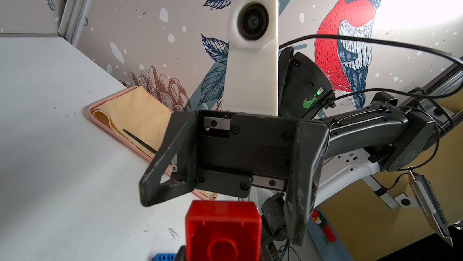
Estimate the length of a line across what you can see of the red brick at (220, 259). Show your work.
Real size ≈ 3.0 cm
Edges: (186, 259), (260, 259)
Apparent size = 260 − 186 = 74 px
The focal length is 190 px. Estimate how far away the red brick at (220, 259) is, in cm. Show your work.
Distance = focal length × real size ÷ apparent size = 190 × 3.0 ÷ 74 = 7.7 cm
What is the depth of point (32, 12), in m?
0.51
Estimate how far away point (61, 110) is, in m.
0.40
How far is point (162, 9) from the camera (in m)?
0.58
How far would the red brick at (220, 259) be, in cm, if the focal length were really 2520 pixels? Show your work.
Distance = focal length × real size ÷ apparent size = 2520 × 3.0 ÷ 74 = 102.2 cm
